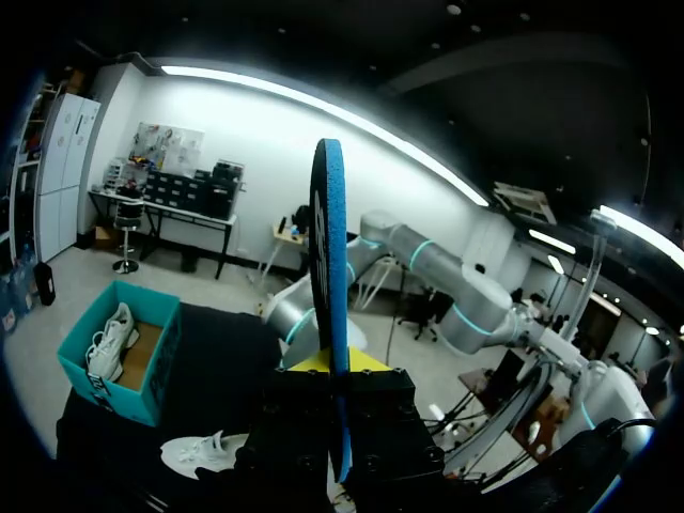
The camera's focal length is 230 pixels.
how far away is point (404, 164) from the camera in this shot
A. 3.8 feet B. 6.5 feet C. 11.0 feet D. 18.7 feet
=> C
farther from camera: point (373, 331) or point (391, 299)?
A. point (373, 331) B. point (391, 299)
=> B
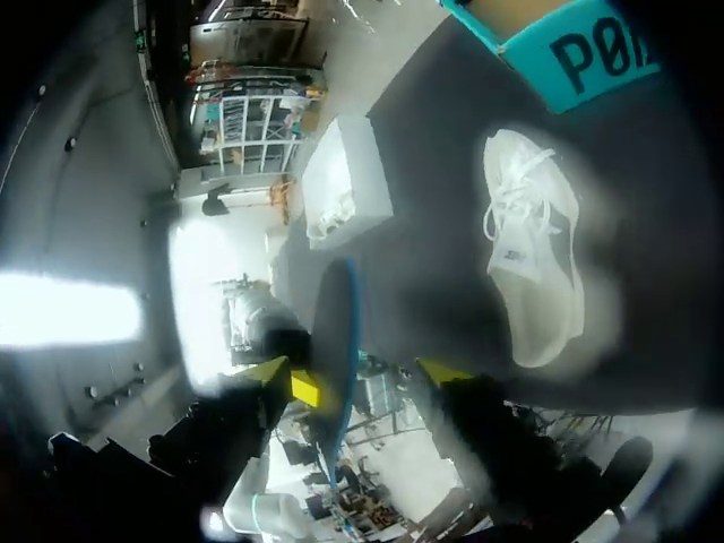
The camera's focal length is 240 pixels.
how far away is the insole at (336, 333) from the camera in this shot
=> 0.6 feet.
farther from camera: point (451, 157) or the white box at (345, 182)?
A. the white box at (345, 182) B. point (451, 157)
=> A
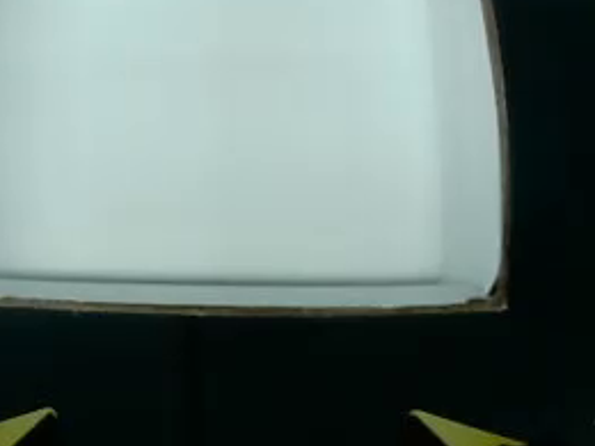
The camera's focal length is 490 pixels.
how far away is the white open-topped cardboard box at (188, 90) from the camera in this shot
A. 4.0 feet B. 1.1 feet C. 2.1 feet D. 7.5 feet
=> B
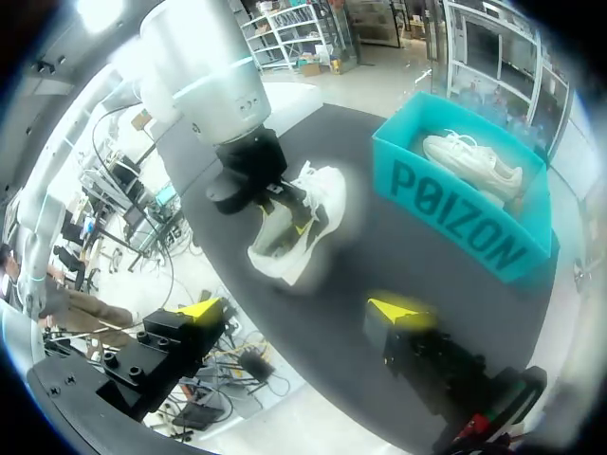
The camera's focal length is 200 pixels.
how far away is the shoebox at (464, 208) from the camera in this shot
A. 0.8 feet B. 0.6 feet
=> A
